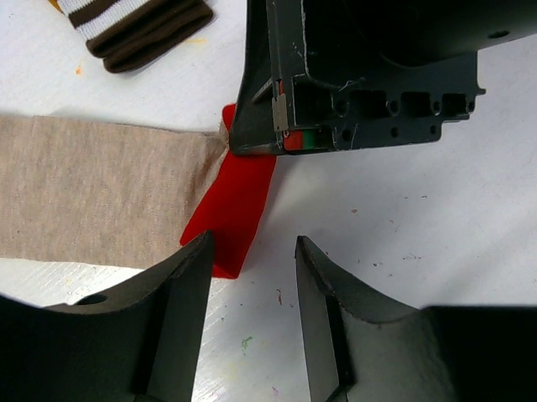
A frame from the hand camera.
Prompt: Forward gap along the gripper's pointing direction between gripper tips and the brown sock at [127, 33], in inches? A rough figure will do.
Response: 4in forward.

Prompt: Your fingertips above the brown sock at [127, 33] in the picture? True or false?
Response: False.

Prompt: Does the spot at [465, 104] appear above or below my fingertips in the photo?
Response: Above.

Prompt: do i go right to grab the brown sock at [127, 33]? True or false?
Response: false

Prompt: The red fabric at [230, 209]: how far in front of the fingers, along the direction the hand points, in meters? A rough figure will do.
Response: Approx. 0.02m.

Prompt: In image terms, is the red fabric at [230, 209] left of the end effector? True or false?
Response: true

